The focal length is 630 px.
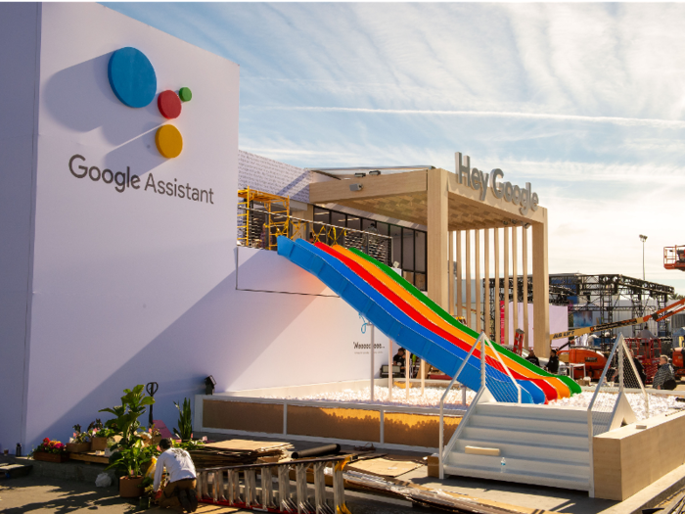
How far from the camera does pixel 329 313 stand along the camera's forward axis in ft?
58.7

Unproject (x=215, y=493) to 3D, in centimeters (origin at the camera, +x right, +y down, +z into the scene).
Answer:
(-179, 334, 888)

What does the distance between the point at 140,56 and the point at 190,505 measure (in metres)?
9.24

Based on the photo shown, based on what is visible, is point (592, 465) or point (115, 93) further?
point (115, 93)

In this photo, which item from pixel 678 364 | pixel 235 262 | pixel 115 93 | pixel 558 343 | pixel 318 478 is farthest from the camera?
pixel 558 343

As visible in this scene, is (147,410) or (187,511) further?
(147,410)

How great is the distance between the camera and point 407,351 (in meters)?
14.2

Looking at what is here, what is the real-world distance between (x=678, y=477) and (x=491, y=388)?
3166 mm

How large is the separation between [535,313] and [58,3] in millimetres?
22663

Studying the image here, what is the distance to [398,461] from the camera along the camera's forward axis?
10.5 meters

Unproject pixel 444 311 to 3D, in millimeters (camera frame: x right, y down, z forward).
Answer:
(2756, 1477, 16953)

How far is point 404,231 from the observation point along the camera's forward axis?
30.9 m

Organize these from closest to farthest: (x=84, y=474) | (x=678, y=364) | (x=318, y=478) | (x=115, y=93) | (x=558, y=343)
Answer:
(x=318, y=478)
(x=84, y=474)
(x=115, y=93)
(x=678, y=364)
(x=558, y=343)

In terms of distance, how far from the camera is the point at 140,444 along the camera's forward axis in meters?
9.81

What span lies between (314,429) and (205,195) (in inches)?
237

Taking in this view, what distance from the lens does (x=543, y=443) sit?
978 centimetres

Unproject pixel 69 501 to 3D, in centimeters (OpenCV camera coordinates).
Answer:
(-382, 343, 882)

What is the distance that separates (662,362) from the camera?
61.7ft

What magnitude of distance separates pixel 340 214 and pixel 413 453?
16.3 m

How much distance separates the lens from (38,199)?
11.4m

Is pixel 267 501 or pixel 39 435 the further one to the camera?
pixel 39 435

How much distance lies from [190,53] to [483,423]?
34.1 ft

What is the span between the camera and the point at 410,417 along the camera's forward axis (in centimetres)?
1152
